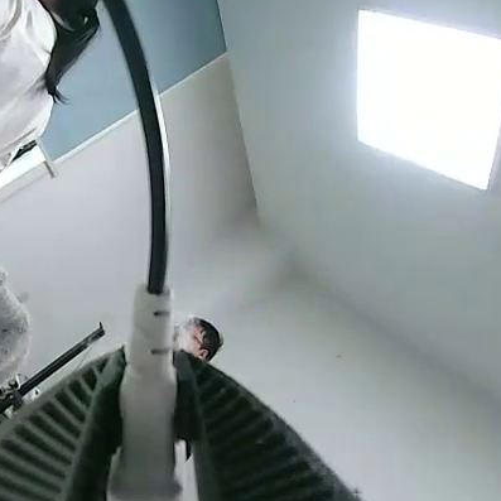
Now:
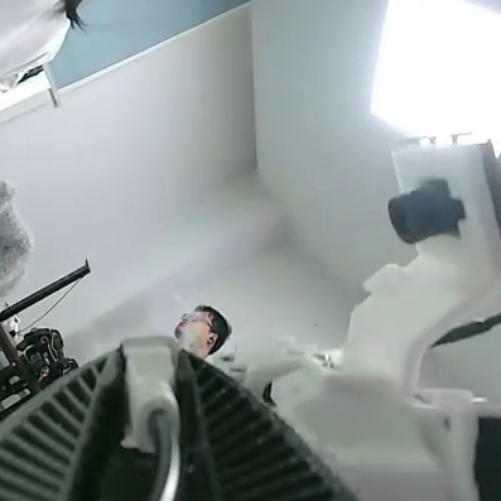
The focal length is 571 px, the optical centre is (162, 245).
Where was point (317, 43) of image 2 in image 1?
[296, 83]
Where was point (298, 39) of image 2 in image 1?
[277, 82]
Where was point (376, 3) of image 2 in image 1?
[346, 38]
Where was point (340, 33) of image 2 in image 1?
[316, 71]
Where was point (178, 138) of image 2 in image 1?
[175, 190]
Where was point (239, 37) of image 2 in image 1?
[220, 87]
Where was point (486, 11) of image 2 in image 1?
[453, 32]
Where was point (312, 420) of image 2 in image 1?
hidden
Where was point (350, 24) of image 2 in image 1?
[324, 61]
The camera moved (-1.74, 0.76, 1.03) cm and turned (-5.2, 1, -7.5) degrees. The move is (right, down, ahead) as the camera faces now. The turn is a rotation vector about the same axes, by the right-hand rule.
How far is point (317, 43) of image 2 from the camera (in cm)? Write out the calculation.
Same point in image 1: (296, 83)
Lens distortion: small
Corrected for the turn = (296, 83) rotated by (5.2, -1, 7.5) degrees = (313, 45)
Shift in x = 313 - 317 = -4 px, too small to triangulate
Estimated depth: about 285.3 cm
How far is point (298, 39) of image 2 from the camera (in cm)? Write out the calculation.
Same point in image 1: (277, 82)
Lens distortion: small
Corrected for the turn = (277, 82) rotated by (5.2, -1, 7.5) degrees = (294, 42)
Shift in x = 294 - 298 = -4 px, too small to triangulate
Estimated depth: about 296.0 cm
